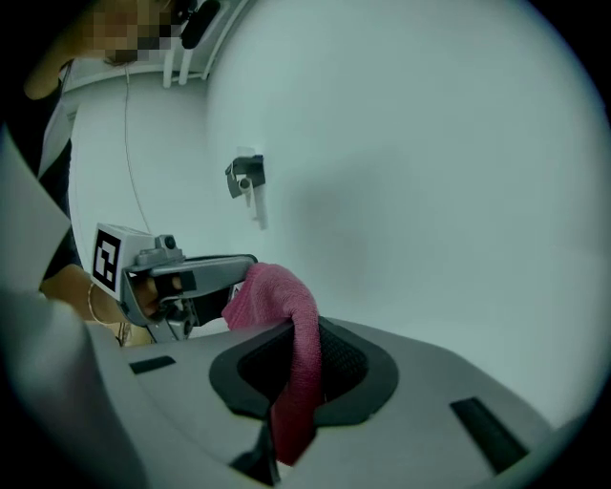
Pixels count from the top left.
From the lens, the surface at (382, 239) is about 10.8 inches away.
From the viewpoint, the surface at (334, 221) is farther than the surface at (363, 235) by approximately 1.8 inches.
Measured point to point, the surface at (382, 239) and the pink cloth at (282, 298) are 9.8 inches apart.
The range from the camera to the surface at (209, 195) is 50.5 inches.
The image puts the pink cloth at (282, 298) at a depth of 4.0 inches.
